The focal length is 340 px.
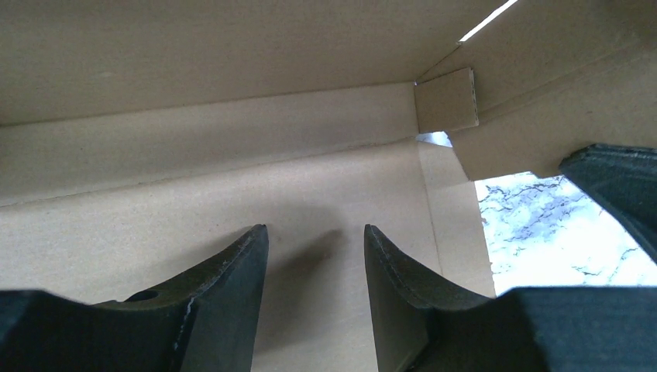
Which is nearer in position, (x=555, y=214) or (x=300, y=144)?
(x=300, y=144)

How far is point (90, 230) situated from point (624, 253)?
0.32m

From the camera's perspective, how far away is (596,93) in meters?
0.10

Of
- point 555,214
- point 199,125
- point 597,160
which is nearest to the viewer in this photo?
point 597,160

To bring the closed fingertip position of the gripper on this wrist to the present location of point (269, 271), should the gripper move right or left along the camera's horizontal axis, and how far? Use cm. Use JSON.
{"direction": "left", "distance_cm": 2.1}

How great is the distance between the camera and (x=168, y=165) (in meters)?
0.14

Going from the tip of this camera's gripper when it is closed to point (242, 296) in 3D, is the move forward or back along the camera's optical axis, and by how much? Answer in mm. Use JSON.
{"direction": "back", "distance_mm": 48}

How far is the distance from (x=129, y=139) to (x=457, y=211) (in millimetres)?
163

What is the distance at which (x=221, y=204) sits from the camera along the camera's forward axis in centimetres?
14.5

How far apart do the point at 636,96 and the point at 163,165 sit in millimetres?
165

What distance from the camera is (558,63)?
0.11 meters

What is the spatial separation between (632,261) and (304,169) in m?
0.24

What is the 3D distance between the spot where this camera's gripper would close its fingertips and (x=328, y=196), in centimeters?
2.0

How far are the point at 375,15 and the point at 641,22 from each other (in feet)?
0.23

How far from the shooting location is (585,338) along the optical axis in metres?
0.03

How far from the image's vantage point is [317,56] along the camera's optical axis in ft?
0.39

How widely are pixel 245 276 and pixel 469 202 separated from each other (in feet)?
0.44

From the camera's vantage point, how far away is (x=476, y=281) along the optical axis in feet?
0.62

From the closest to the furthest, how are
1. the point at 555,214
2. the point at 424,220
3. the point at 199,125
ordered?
1. the point at 199,125
2. the point at 424,220
3. the point at 555,214

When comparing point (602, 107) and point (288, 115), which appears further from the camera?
point (288, 115)

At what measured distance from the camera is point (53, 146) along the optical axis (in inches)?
4.88

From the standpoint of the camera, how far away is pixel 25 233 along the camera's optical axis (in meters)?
0.12

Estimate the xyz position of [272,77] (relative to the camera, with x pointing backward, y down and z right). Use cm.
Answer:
(-12.9, -4.3, -2.3)

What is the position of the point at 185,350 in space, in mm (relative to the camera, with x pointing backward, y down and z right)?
(-62, 30, -27)

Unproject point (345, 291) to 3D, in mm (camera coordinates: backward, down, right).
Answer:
(-161, 49, 7)

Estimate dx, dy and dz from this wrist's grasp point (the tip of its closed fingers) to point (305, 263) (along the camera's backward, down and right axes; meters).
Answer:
(-0.006, 0.015, -0.005)
